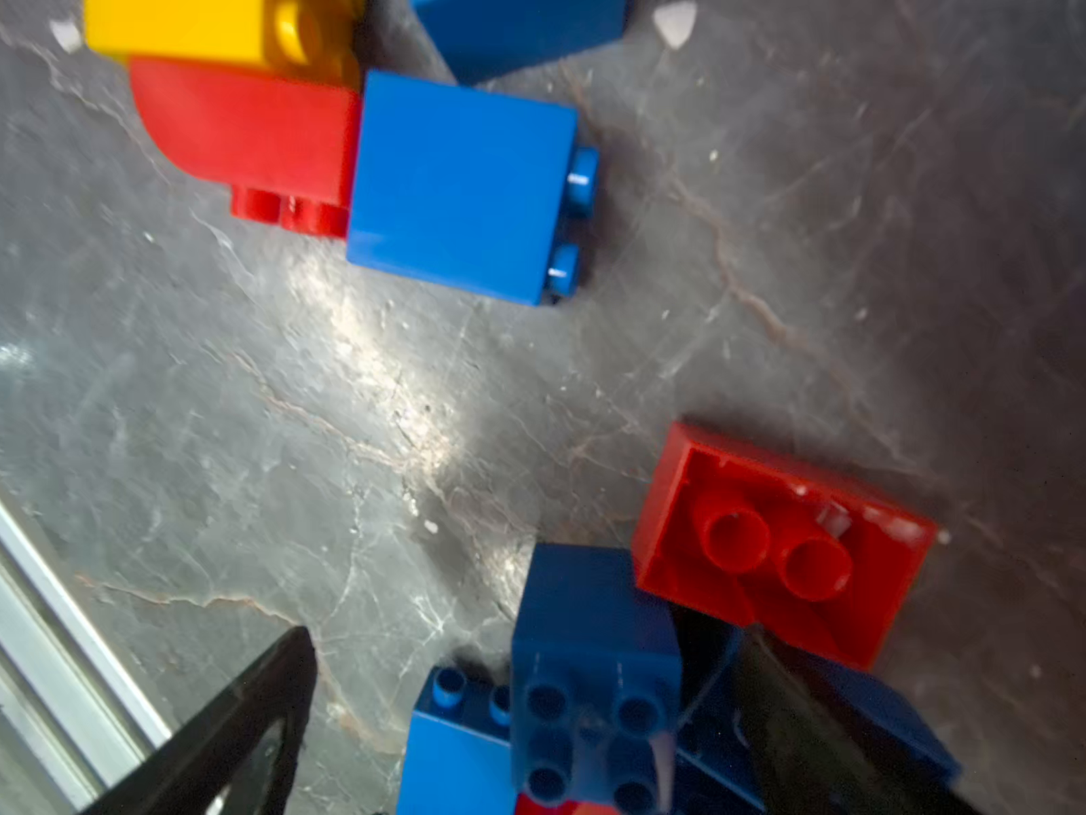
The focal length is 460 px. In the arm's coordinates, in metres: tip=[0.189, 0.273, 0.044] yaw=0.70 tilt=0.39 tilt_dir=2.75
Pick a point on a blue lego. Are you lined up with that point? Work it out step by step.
Blue lego: at (593, 671)
Spot straight below the gripper: (512, 657)
Error right in the picture ≈ 0.016 m
Error up in the picture ≈ 0.004 m
Picture right, in the arm's axes = (cos(yaw), sin(yaw)) = (cos(0.70), sin(0.70)) = (0.765, 0.644)
Picture up, in the arm's axes = (-sin(yaw), cos(yaw)) = (-0.644, 0.765)
Move = error right · picture right + error up · picture up = 0.016 · (0.765, 0.644) + 0.004 · (-0.644, 0.765) = (0.010, 0.013) m
Target = tip + move = (0.189, 0.273) + (0.010, 0.013) = (0.199, 0.286) m
Distance to move = √(0.010² + 0.013²) = 0.016 m
Lined up (within 0.02 m)? 0.016 < 0.02, so yes
